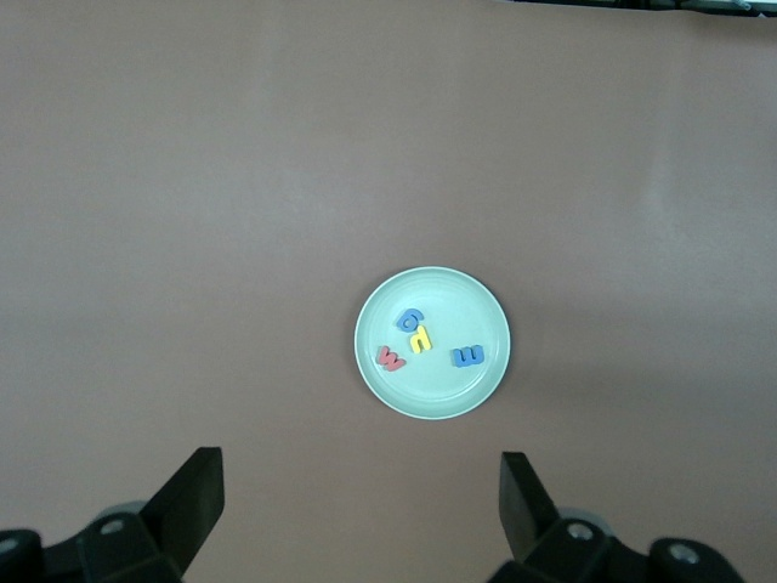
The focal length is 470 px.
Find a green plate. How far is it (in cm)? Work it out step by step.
Pixel: (441, 381)
Opposite edges: (355, 343), (509, 343)
Size in the image = 509 - 355 = 154 px
Physical size ≈ 19.9 cm
Distance = focal length × physical size / size in the image = 470 × 19.9 / 154 = 60.7 cm
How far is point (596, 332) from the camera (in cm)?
61.2
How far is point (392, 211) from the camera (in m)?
0.621
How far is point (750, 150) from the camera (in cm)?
57.8
